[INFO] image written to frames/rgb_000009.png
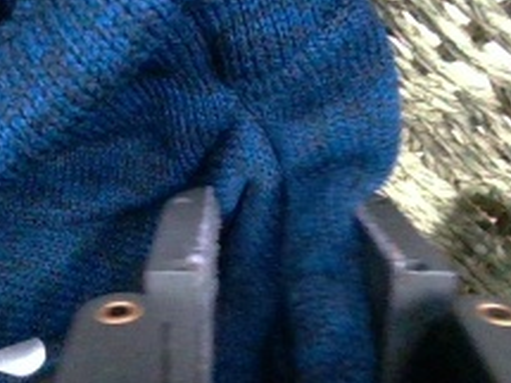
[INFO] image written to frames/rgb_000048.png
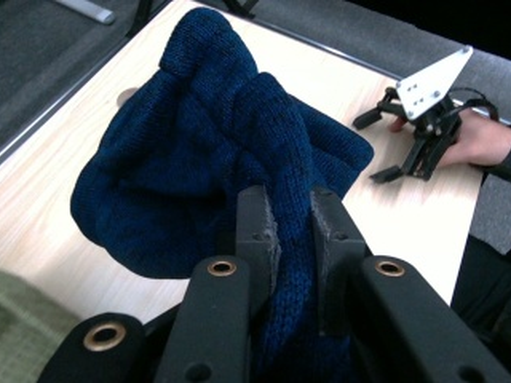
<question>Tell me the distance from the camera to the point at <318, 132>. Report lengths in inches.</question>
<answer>About 6.5 inches</answer>
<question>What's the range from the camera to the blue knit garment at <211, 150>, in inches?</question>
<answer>About 5.8 inches</answer>
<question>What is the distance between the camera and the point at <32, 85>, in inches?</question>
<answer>About 54.9 inches</answer>
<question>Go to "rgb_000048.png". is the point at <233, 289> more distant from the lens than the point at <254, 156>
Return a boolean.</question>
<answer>False</answer>
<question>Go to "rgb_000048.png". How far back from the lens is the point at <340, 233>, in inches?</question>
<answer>About 3.3 inches</answer>
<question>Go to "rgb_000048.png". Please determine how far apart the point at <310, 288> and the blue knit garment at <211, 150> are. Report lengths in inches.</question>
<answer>About 3.1 inches</answer>
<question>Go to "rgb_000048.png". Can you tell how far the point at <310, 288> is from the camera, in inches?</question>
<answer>About 3.4 inches</answer>
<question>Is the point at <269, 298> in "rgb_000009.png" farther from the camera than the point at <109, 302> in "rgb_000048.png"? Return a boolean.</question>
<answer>False</answer>
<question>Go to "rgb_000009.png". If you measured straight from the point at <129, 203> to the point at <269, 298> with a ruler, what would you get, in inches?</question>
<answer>About 1.2 inches</answer>
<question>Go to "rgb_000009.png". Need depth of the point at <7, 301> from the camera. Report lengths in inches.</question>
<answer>About 3.5 inches</answer>
